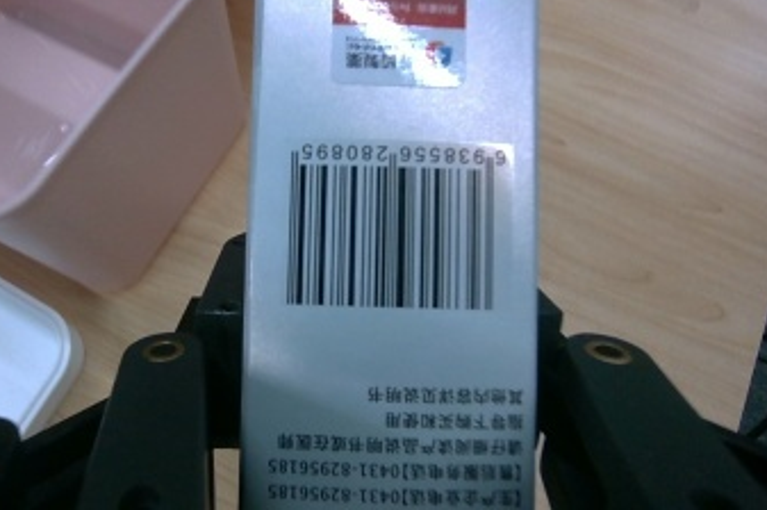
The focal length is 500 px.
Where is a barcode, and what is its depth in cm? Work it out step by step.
Pixel: (390, 219)
Edge pixels: (291, 228), (493, 233)
Apparent size = √((493 − 291)² + (233 − 228)²) = 202 px
True size ≈ 2.8 cm
Depth = focal length × true size / apparent size = 500 × 2.8 / 202 = 6.9 cm
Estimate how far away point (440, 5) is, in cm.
7.0
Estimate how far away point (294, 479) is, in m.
0.067
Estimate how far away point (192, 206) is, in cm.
30.3
